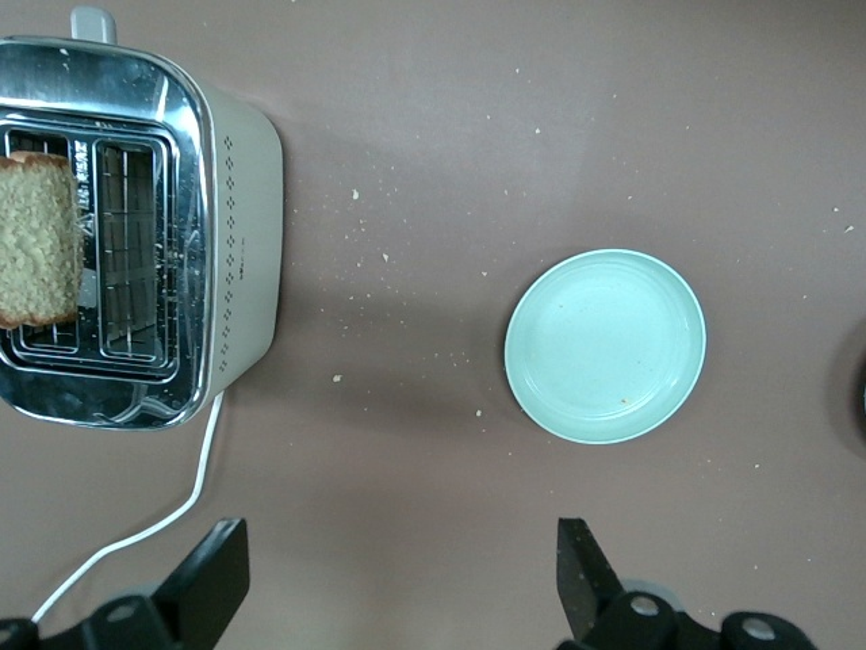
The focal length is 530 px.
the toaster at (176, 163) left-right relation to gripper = left
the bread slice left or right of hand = left
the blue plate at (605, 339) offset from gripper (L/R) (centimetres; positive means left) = -17.9
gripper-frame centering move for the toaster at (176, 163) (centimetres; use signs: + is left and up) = (+15.0, +15.1)
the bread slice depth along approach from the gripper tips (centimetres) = 16.7
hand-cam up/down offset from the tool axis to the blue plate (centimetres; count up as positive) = +2.2
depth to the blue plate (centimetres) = 52.9
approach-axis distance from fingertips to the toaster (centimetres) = 16.8
